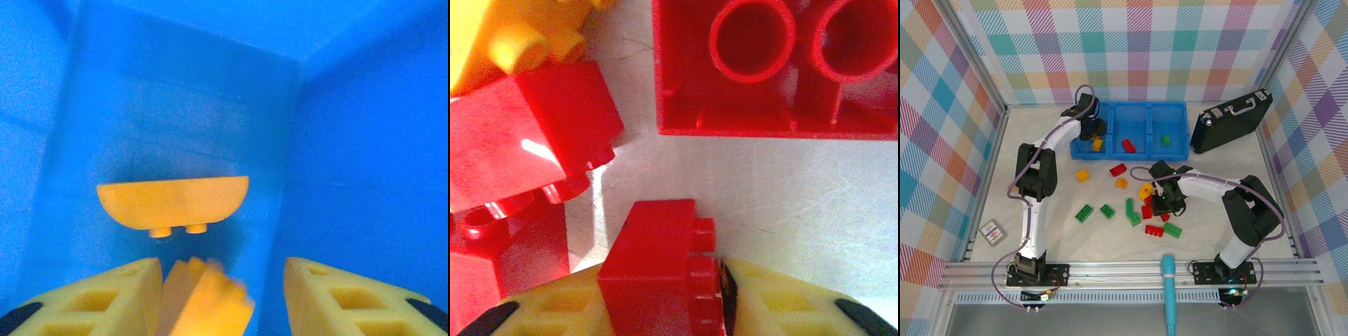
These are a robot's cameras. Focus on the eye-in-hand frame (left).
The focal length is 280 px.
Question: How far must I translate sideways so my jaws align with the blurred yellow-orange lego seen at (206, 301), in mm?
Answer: Left: 6 mm.

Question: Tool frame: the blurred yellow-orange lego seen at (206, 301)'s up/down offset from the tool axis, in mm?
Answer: Down: 24 mm.

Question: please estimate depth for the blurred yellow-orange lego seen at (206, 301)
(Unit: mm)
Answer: 110 mm.

